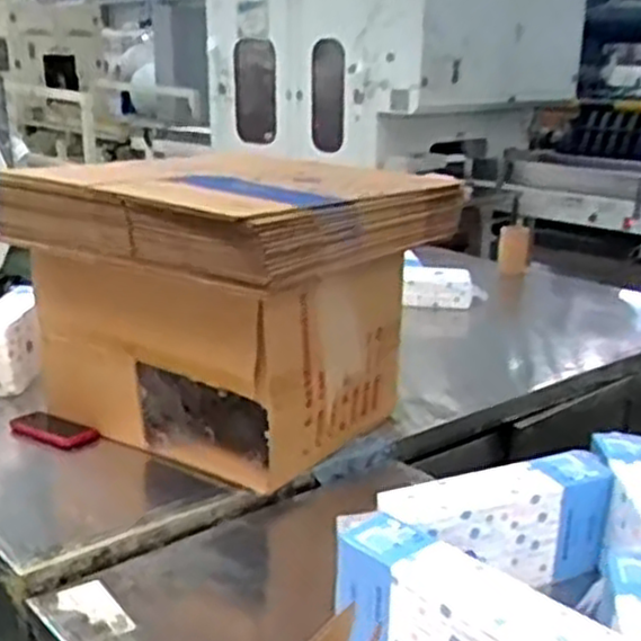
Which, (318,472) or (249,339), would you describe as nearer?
(249,339)

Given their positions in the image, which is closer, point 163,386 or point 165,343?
point 165,343

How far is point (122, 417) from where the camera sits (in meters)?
1.489

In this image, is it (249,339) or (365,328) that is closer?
(249,339)

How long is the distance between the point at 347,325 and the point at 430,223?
0.240m

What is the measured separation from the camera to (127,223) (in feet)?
4.143

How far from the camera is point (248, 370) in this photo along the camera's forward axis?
4.177 feet

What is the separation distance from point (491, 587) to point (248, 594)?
0.418 m

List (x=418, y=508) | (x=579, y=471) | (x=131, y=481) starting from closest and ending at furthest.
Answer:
(x=418, y=508) < (x=579, y=471) < (x=131, y=481)

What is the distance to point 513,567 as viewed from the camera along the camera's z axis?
1.132 m

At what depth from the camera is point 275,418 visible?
1.317 m

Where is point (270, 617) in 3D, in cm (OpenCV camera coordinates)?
(-7.8, 46.9, 131.0)

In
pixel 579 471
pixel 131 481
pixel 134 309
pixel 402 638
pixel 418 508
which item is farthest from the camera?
pixel 131 481

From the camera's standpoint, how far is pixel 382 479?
4.948ft

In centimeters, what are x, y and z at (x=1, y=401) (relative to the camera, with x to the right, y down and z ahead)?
(-63.9, 16.2, 168.8)

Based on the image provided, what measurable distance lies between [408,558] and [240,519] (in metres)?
0.426

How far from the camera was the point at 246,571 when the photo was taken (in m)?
1.186

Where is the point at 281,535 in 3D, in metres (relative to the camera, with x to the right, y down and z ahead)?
(-0.063, 0.344, 1.335)

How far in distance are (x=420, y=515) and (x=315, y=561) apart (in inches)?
13.47

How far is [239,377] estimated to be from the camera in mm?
1295

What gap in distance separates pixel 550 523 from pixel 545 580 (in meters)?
0.095

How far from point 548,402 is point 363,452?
0.692 m

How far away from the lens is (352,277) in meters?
1.360
